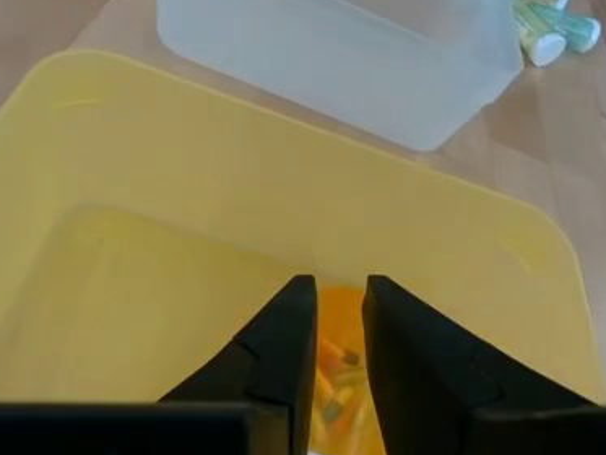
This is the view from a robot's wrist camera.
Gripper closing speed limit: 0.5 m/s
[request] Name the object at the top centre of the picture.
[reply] It is a translucent white plastic bin.
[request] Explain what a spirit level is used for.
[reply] A spirit level is used to check whether a surface is perfectly horizontal or vertical.
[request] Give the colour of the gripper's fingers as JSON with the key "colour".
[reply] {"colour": "black"}
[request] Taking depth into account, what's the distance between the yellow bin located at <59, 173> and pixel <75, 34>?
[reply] 106 mm
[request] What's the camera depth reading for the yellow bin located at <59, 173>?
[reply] 193 mm
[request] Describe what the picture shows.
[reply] A gripper reaches into a plastic bin towards an orange item, with another bin and some small capped tubes nearby on a wooden surface.
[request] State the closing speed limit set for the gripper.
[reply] The gripper's closing speed limit is 0.5 m/s.
